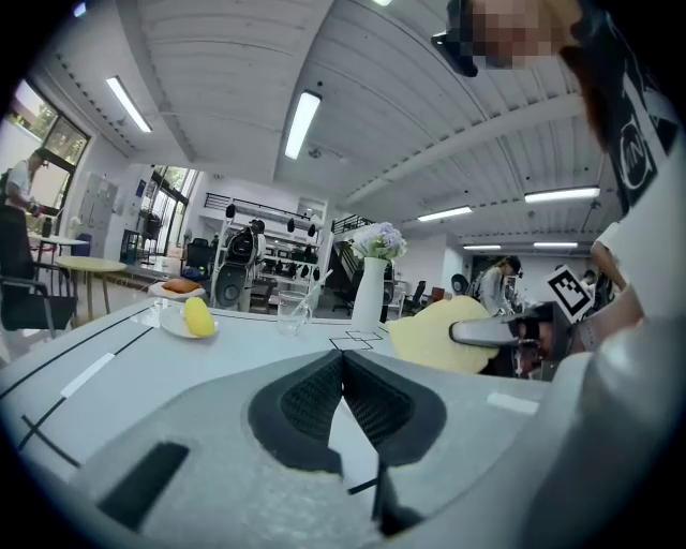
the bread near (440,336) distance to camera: 18 cm
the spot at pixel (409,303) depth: 473 cm
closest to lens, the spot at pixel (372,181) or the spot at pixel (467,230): the spot at pixel (372,181)
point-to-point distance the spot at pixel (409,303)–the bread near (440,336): 503 cm
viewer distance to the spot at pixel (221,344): 25 cm
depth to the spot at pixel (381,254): 48 cm
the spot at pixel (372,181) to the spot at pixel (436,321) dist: 350 cm
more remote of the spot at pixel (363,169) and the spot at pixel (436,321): the spot at pixel (363,169)
